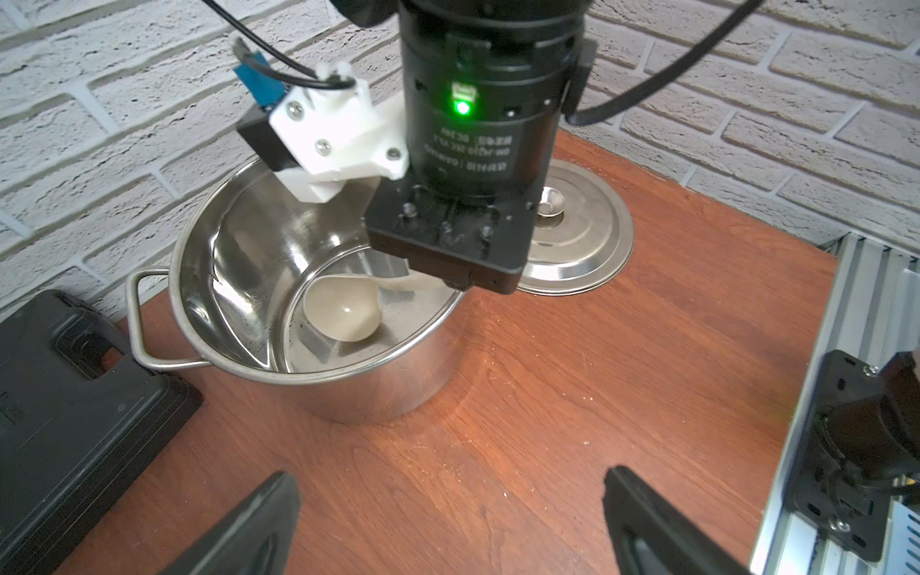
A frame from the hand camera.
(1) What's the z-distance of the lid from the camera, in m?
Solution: 0.456 m
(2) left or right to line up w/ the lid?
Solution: right
